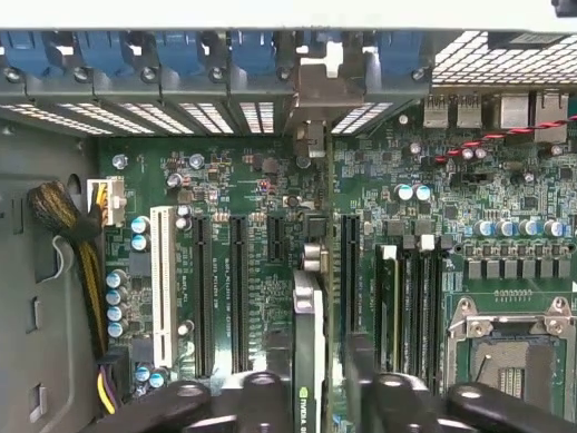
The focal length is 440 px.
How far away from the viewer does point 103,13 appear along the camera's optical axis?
9.0 cm

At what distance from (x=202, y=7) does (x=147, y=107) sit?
0.071 m

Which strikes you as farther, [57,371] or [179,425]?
[57,371]

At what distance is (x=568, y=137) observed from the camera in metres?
0.247

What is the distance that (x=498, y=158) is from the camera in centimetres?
24.6

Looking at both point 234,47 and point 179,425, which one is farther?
point 234,47

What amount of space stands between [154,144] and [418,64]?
0.522 ft

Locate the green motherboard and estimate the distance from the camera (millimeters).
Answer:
(471,198), 247 millimeters

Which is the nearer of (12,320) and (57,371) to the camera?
(12,320)

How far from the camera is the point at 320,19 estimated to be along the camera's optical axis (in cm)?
9.2

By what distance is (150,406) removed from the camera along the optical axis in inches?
3.68

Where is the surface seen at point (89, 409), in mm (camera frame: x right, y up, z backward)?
(-108, -104, -237)

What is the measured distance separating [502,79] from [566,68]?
2.6cm

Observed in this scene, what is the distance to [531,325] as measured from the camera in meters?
0.250

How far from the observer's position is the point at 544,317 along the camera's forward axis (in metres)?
0.247

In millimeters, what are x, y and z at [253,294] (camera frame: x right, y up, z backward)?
(-20, -44, -247)

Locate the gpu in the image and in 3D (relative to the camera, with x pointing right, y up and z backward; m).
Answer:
[306,365], at (0.008, -0.062, -0.181)

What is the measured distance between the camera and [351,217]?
23.8cm

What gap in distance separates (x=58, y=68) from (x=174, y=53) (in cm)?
3.6
